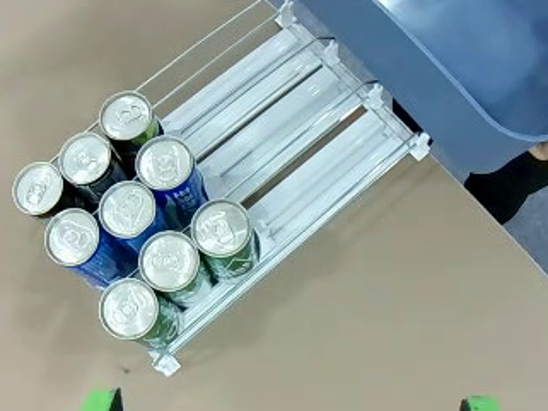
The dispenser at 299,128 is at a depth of 68.6 centimeters.
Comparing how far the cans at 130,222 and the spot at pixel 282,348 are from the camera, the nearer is the cans at 130,222.
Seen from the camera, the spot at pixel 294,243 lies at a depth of 64.9 centimeters.
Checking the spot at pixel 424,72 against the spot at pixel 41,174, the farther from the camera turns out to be the spot at pixel 41,174.
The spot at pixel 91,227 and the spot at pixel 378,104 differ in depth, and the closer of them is the spot at pixel 91,227.
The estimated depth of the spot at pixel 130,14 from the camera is 74.5 centimeters.
